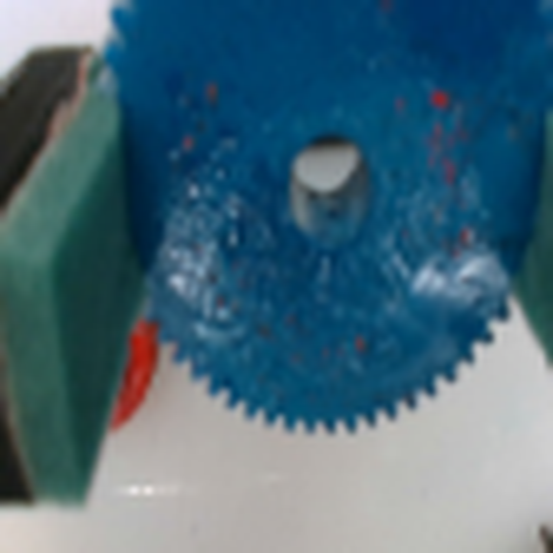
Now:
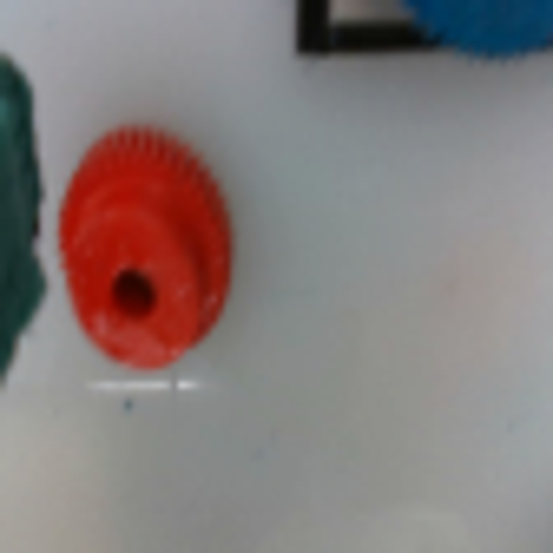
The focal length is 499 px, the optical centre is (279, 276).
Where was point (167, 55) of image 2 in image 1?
out of view
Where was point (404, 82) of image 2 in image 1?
out of view
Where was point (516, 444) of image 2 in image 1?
out of view
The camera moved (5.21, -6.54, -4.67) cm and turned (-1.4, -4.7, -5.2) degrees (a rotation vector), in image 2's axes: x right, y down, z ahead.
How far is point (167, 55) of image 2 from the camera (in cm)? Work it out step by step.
Same point in image 1: out of view, so can't triangulate
Depth ~ 31.1 cm
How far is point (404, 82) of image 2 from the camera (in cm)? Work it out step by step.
Same point in image 1: out of view, so can't triangulate
Depth ~ 31.1 cm
